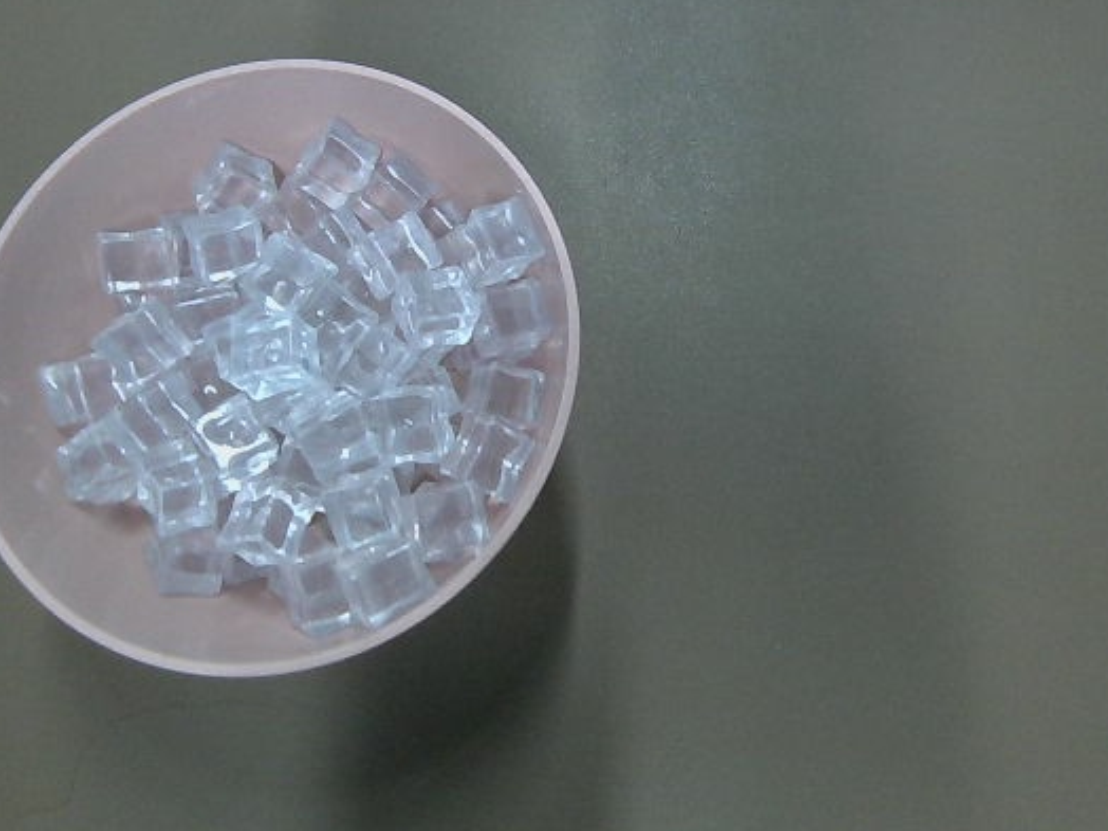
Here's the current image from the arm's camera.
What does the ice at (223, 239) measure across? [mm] 26mm.
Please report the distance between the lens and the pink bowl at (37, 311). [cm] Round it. 34cm.
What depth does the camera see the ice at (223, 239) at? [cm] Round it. 36cm.
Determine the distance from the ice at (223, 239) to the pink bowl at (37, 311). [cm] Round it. 7cm.
